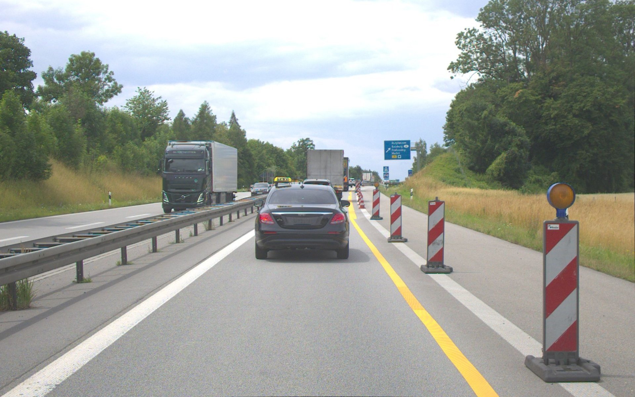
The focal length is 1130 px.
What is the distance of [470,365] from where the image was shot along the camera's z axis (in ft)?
30.8

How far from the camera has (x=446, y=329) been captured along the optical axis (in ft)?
38.5

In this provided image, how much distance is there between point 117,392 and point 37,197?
60.2 meters

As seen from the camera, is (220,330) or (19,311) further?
(19,311)

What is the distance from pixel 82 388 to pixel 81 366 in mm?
1051

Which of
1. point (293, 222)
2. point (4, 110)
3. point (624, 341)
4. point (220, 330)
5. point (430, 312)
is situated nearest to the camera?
point (624, 341)

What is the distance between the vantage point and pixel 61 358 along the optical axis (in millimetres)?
9847

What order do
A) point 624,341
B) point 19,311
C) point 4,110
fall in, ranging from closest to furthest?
point 624,341 < point 19,311 < point 4,110

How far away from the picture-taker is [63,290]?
1740 cm

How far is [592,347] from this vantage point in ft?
35.0

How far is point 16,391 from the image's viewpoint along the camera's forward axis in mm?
8274

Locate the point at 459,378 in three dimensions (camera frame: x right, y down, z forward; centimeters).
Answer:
(113, 143, 887)

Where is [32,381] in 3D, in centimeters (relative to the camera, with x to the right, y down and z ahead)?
(-218, 143, 873)

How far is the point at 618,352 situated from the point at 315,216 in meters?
10.8

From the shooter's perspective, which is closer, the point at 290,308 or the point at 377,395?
the point at 377,395

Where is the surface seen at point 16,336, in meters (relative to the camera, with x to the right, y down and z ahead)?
(-3.06, 1.45, 11.61)

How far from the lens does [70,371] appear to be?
912 cm

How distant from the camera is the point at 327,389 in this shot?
8.42 meters

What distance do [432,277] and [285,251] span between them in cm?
373

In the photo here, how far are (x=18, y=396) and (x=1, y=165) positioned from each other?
60.4 metres

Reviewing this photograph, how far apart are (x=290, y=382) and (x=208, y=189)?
53.8 m

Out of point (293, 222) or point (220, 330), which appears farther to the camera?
point (293, 222)

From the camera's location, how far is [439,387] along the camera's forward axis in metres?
8.57
